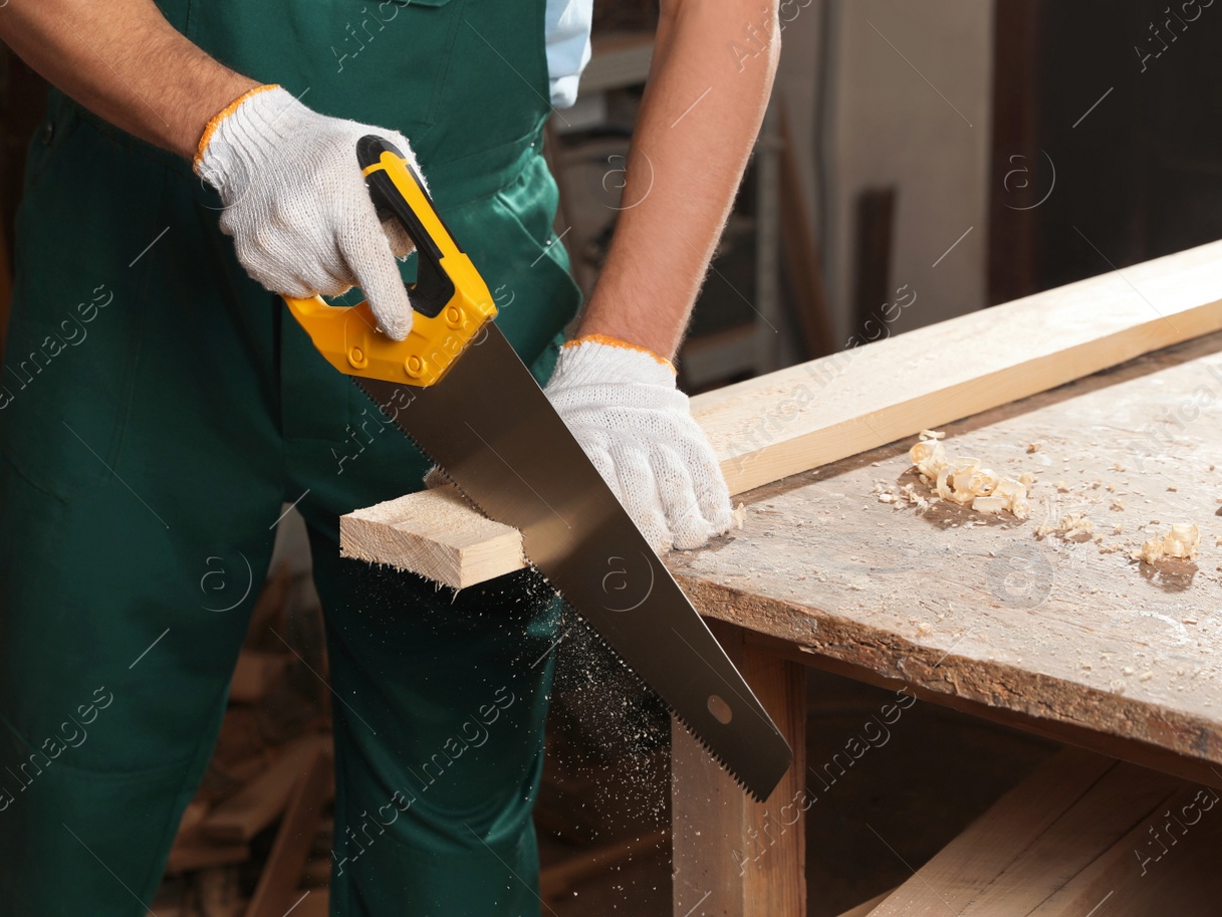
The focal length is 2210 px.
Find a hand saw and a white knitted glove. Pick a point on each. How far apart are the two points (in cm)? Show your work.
Hand saw: at (536, 473), depth ≈ 139.4 cm
White knitted glove: at (305, 203), depth ≈ 137.1 cm
Difference across the image ≈ 22.3 cm
Depth difference = 139.4 - 137.1 = 2.3 cm
Total distance = √(difference across the image² + depth difference²) = √(22.3² + 2.3²) = 22.4 cm
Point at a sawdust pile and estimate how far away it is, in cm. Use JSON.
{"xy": [962, 481], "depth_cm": 146.1}
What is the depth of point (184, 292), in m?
1.649
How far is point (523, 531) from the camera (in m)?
1.398
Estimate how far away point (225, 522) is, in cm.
166.4
